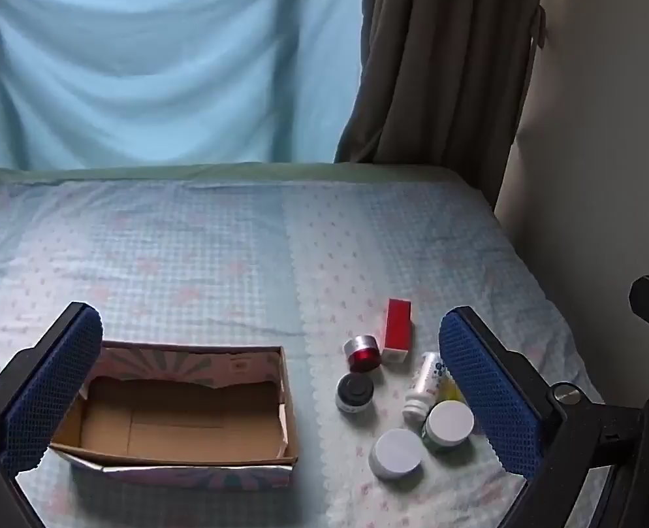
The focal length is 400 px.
Q1. How far into the scene is pixel x=131, y=378, counting from the camera? Roughly is fine.
A1. I'd say 0.55 m.

Q2. How far into the scene is pixel x=251, y=132, counting from the camera? Roughly is fine.
A2. I'd say 1.16 m.

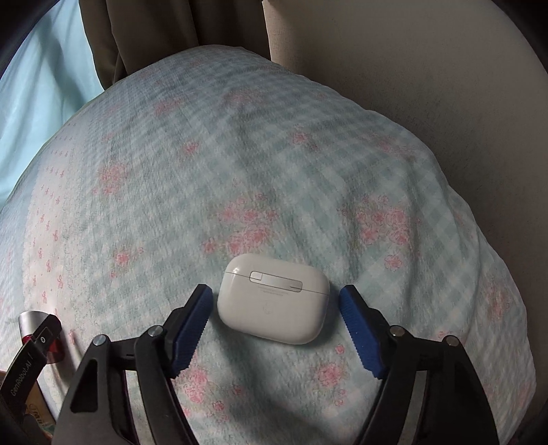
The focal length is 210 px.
Q3. How far into the scene is pixel x=212, y=128, counting from the camera? Roughly is fine.
A3. I'd say 0.17 m.

Q4. How far into the scene is pixel x=214, y=166, counting from the camera? Roughly is fine.
A4. I'd say 0.15 m.

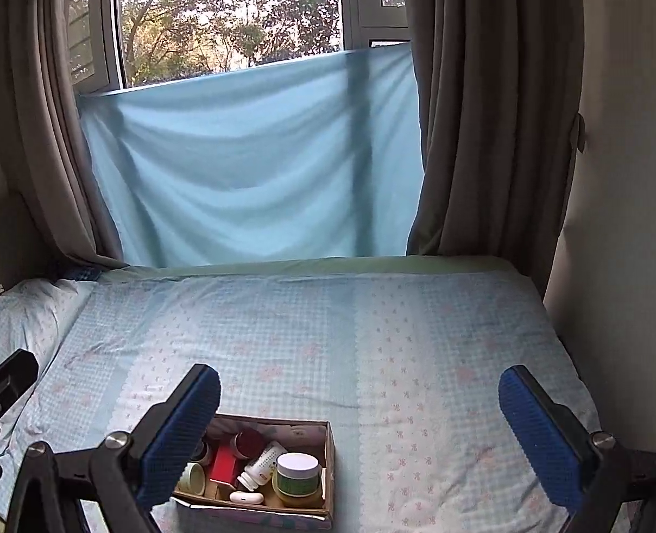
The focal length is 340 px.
Q5. How far into the scene is pixel x=376, y=177, counting from the camera? Roughly is fine.
A5. I'd say 1.11 m.

Q6. How far into the scene is pixel x=351, y=342, counting from the camera? Roughly is fine.
A6. I'd say 0.78 m.

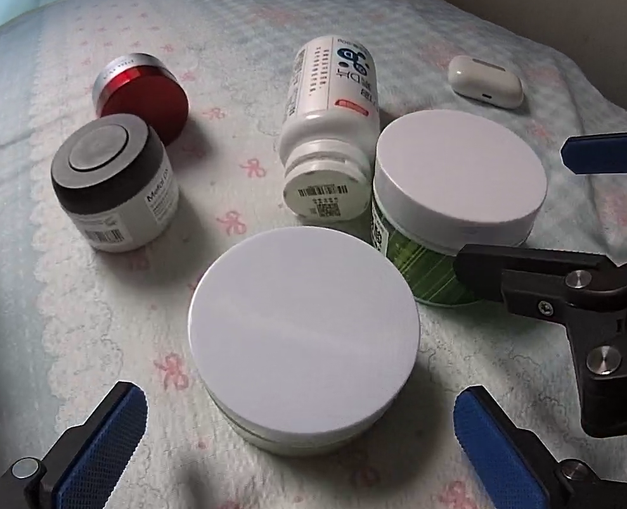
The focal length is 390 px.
Q7. How far into the scene is pixel x=57, y=301, counting from the camera? Roughly is fine.
A7. I'd say 0.15 m.

Q8. How far into the scene is pixel x=86, y=378, counting from the camera? Roughly is fine.
A8. I'd say 0.13 m.

